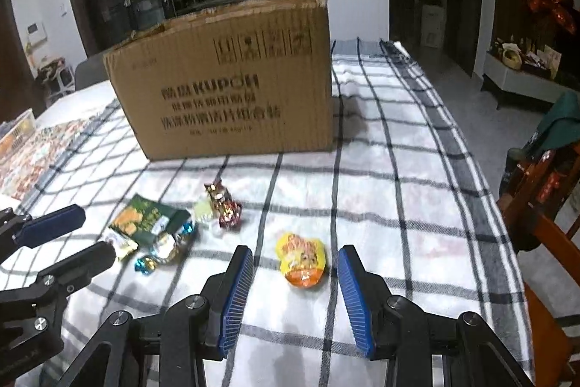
Where along the depth axis is the candy wrapper at (301, 256), counting from the camera? A rough figure will do. -> About 174 mm
Quick one: is the candy wrapper at (301, 256) under 15 mm wide? Answer yes or no. -> No
What's the camera's distance to the tall cardboard box at (235, 78)? A rough figure will do. -> About 220 mm
